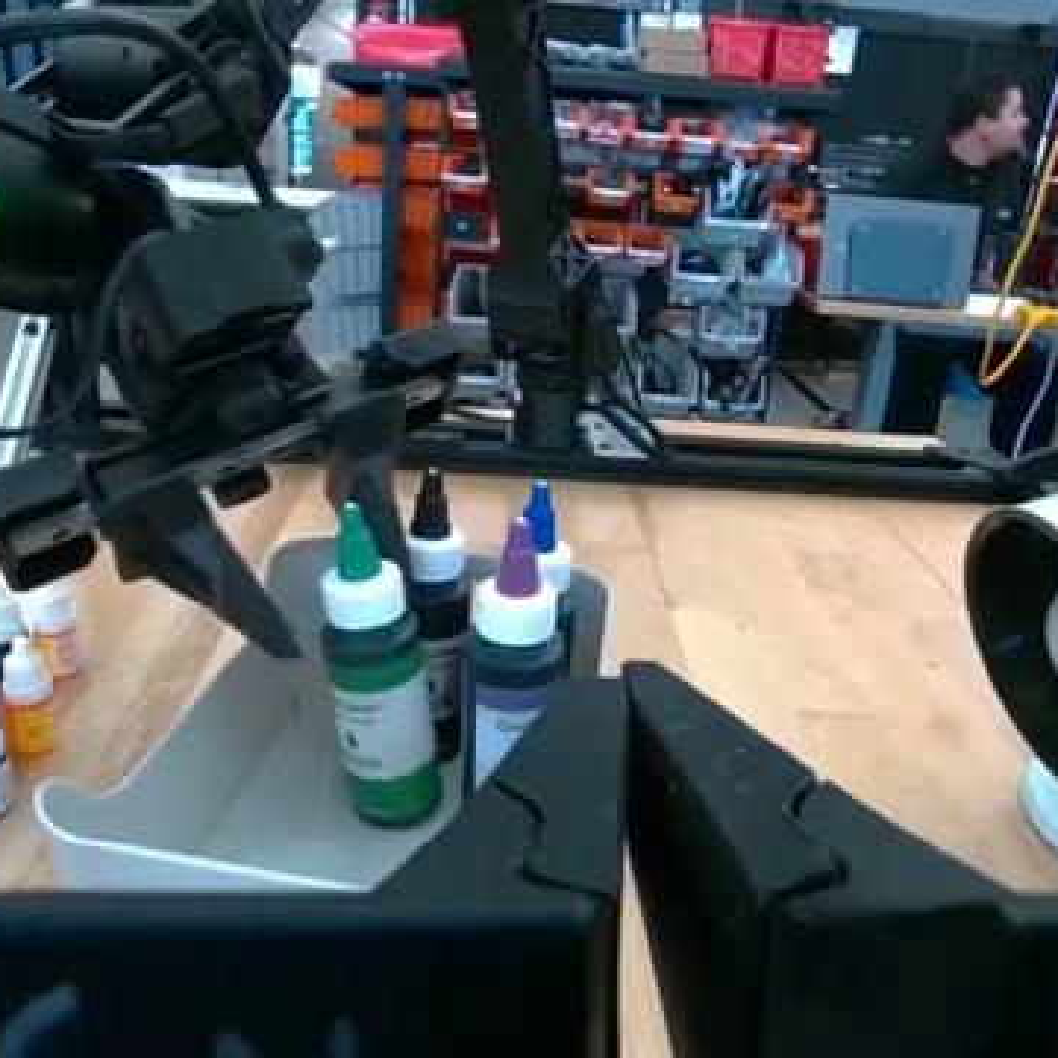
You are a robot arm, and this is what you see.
Query: Is the measured width of the green-capped bottle near x=368, y=636 above 1.4 centimeters? (Y/N)
Result: Y
Query: What should the robot do to move the green-capped bottle near x=368, y=636 to where the black-tipped bottle near x=436, y=542 is? Give the distances along the camera's left/right, up/down and forward/back. Measure in cm.
Result: right 1.9 centimeters, up 3.1 centimeters, forward 3.4 centimeters
